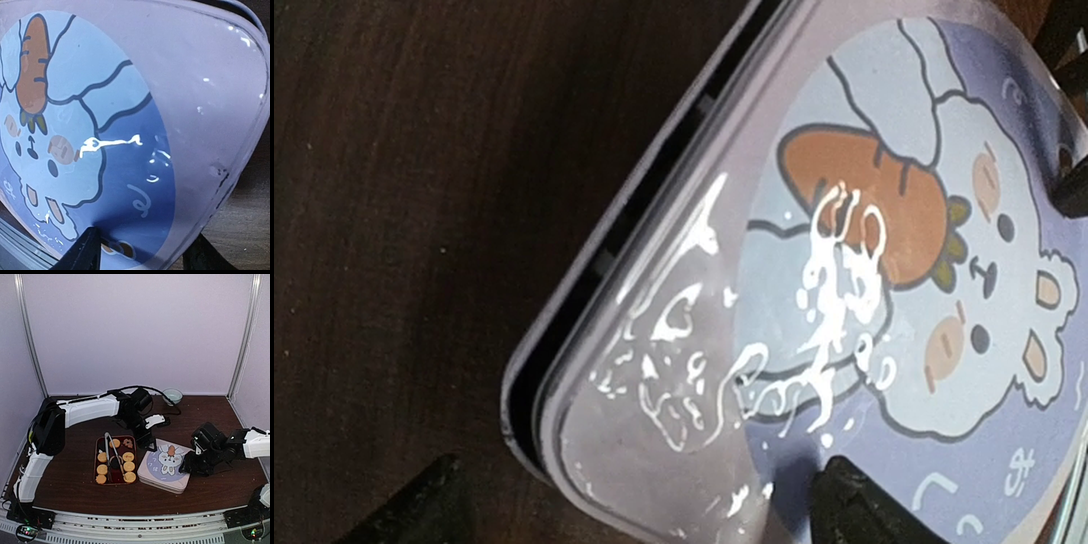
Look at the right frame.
the lid at (x=915, y=237) lateral offset from the fingertips ... 0.062 m to the right
the lid at (x=915, y=237) approach depth from the jaw tips ... 0.027 m
